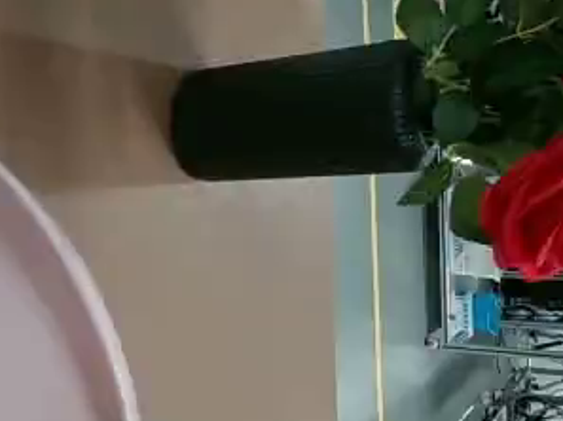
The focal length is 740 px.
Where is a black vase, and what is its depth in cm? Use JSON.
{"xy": [344, 110], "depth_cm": 50.9}
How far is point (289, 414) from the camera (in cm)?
75.4
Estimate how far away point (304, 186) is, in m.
0.794
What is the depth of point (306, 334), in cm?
79.2
